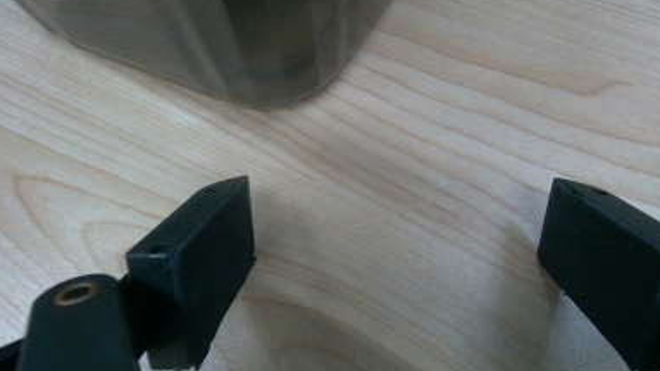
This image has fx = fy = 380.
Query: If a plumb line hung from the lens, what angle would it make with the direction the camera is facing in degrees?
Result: 28
